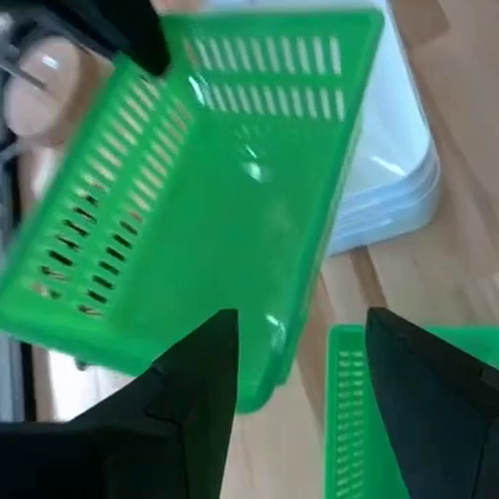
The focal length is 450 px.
(1) What's the approach-axis offset to the green basket at pixel column 175, row 230 from the fingertips?
Solution: Around 11 cm
(2) By how much, and which way, is the green basket at pixel column 175, row 230 off to the side of the gripper?
Solution: Left: 5 cm
